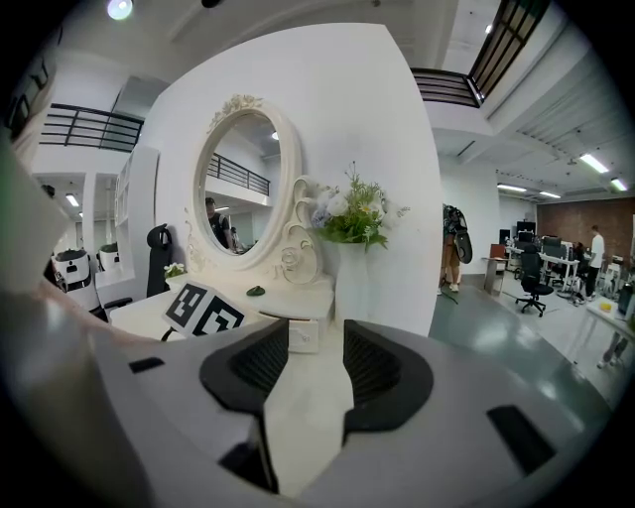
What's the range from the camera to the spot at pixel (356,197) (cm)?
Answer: That's 26 centimeters.
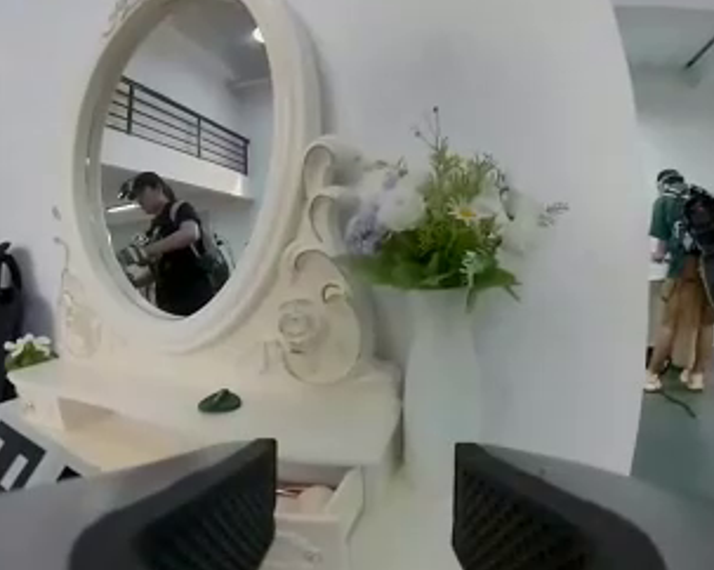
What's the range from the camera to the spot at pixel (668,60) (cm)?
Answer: That's 173 centimeters.
